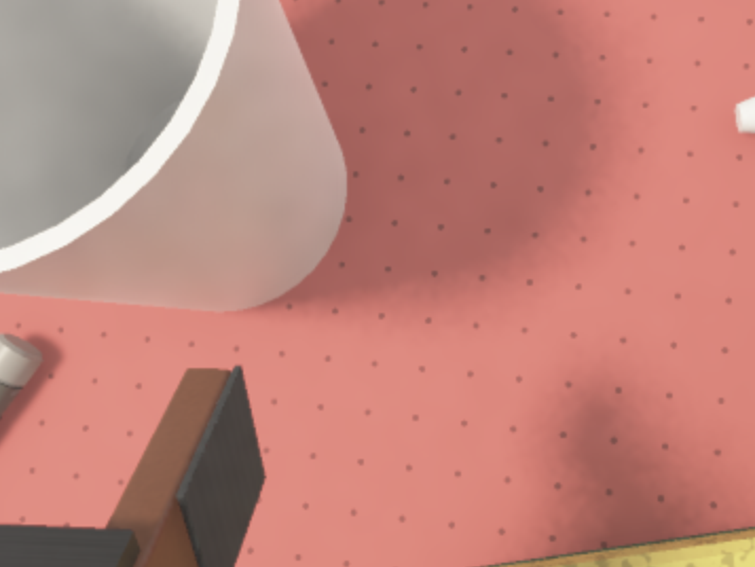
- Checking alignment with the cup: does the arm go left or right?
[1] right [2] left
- [2]
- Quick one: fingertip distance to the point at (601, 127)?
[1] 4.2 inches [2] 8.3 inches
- [1]
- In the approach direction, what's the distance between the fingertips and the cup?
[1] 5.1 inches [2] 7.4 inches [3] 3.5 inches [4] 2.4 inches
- [3]
